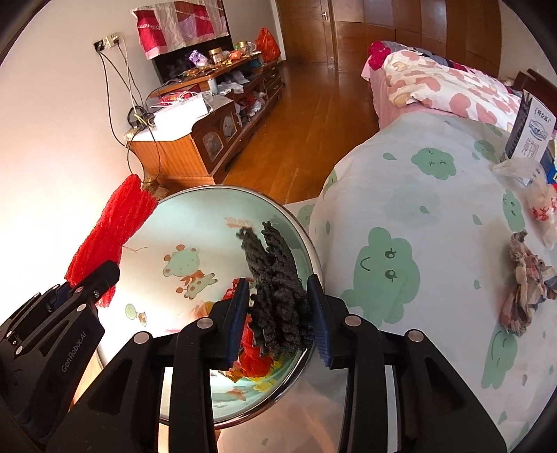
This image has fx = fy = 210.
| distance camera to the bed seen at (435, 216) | 14 cm |
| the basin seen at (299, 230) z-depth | 16 cm |
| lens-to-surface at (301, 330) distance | 10 cm |
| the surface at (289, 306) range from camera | 10 cm |
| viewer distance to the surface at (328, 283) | 13 cm |
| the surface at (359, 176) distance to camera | 17 cm |
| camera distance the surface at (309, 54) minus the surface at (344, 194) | 257 cm |
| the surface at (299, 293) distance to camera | 10 cm |
